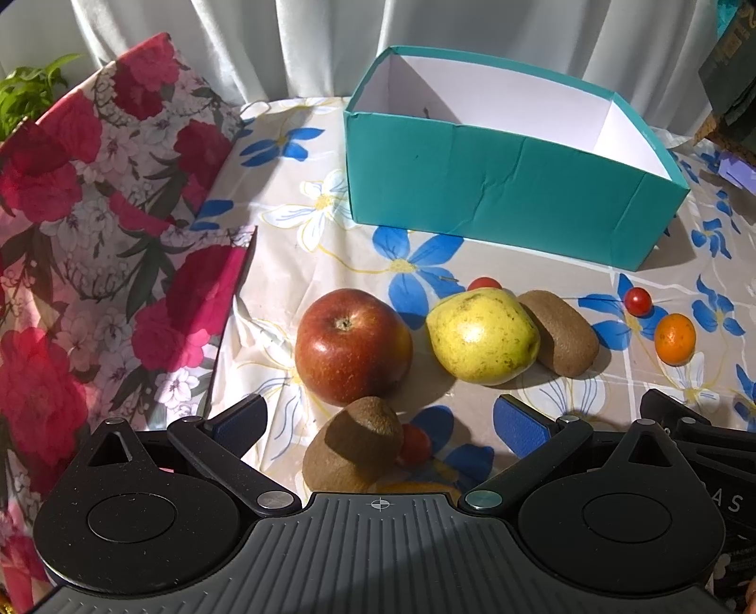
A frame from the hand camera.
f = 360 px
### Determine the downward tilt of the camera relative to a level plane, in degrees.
Approx. 57°.

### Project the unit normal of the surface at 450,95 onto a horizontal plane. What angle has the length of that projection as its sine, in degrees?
Approx. 90°.

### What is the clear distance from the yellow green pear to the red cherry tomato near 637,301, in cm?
Approx. 13.4 cm.

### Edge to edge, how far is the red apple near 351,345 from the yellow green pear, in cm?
Approx. 1.2 cm.

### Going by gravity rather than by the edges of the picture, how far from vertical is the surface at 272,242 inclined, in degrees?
Approx. 90°.

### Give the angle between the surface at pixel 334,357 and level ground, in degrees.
Approx. 24°.

